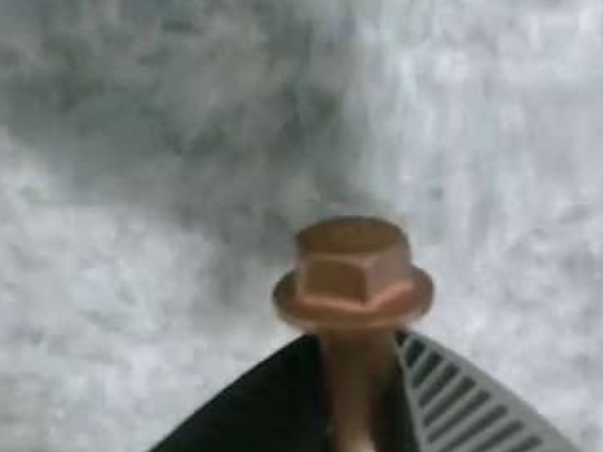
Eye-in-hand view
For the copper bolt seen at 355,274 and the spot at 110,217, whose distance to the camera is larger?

the spot at 110,217

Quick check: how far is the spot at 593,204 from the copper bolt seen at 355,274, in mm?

40 millimeters

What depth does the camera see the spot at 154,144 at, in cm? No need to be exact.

12 centimeters

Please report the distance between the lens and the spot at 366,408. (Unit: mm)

110 millimeters

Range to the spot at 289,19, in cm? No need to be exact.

10 centimeters

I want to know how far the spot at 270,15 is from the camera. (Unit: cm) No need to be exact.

10 centimeters

